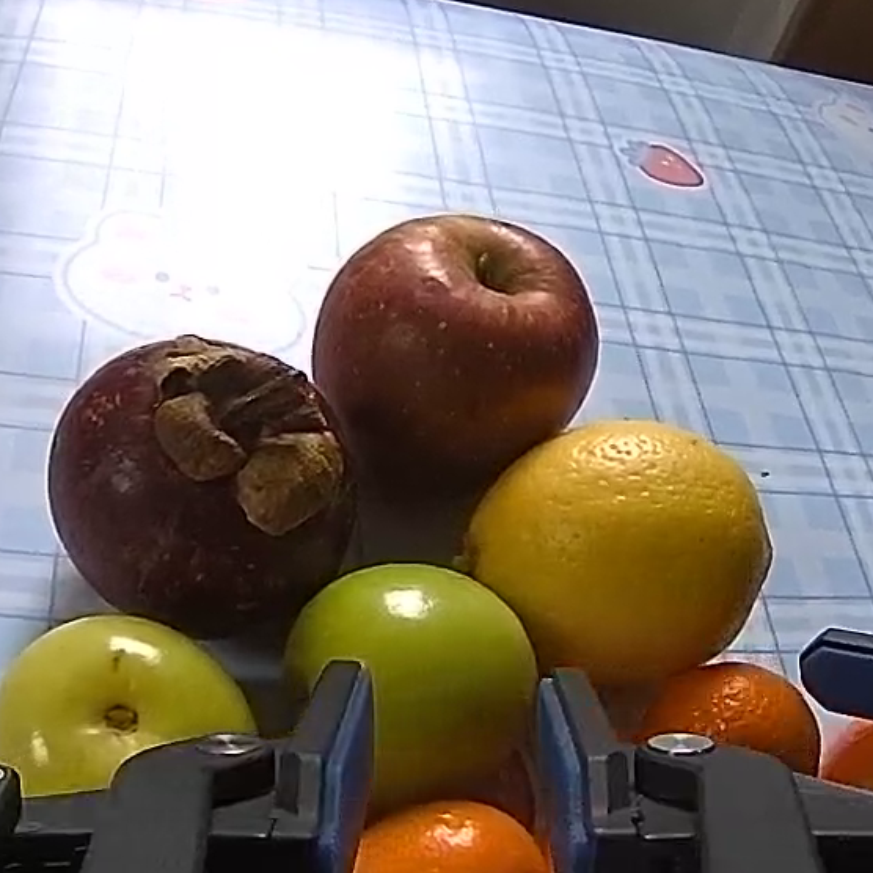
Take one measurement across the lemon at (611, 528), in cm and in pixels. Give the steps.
Actual size ≈ 5.5 cm
Endpoints: (545, 443), (711, 655)
Size in the image = √((711 − 545)² + (655 − 443)²) = 269 px
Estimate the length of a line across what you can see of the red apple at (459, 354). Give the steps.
Actual size ≈ 5.6 cm
Endpoints: (379, 234), (523, 449)
Size in the image = √((523 − 379)² + (449 − 234)²) = 259 px
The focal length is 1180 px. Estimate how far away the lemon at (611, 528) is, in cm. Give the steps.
Depth = focal length × actual size / size in the image = 1180 × 5.5 / 269 = 24.1 cm
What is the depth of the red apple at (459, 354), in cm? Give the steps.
Depth = focal length × actual size / size in the image = 1180 × 5.6 / 259 = 25.5 cm
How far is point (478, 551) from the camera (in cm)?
23.4
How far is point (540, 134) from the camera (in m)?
0.40
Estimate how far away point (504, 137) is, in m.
0.39
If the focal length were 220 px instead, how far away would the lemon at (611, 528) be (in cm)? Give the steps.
Depth = focal length × actual size / size in the image = 220 × 5.5 / 269 = 4.5 cm
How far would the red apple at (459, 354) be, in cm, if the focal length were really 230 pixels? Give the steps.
Depth = focal length × actual size / size in the image = 230 × 5.6 / 259 = 5.0 cm
